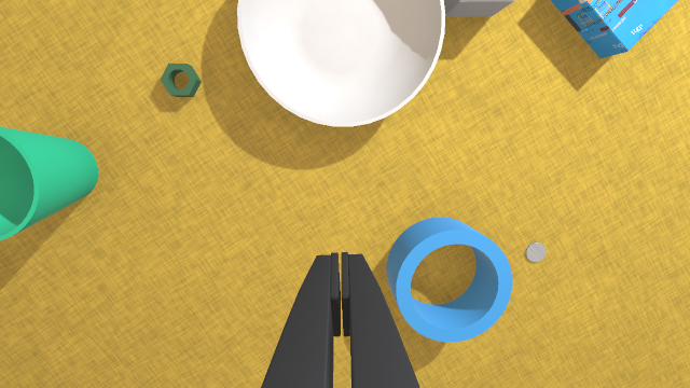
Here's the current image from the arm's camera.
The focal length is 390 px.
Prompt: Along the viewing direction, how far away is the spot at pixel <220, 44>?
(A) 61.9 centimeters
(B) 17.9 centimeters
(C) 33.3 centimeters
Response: C

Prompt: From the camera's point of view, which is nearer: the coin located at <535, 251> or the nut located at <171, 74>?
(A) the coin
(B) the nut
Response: B

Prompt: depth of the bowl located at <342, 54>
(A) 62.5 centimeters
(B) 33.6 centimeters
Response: B

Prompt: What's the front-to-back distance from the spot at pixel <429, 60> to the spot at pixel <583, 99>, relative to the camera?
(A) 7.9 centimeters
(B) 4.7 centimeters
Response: B

